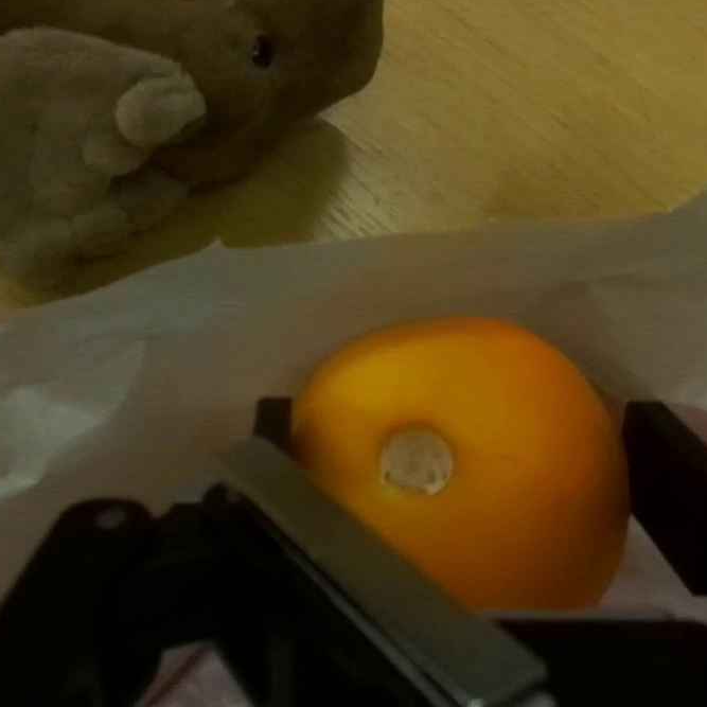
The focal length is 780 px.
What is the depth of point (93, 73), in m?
0.170
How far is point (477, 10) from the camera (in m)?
0.276
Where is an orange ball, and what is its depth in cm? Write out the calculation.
Location: (457, 440)
Opposite edges: (349, 345), (617, 565)
Size in pixels = sqrt((617 - 349)^2 + (565 - 345)^2) = 347 px
Physical size: about 6.9 cm
Distance = focal length * physical size / size in pixels = 780 * 6.9 / 347 = 15.5 cm
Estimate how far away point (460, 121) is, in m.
0.257
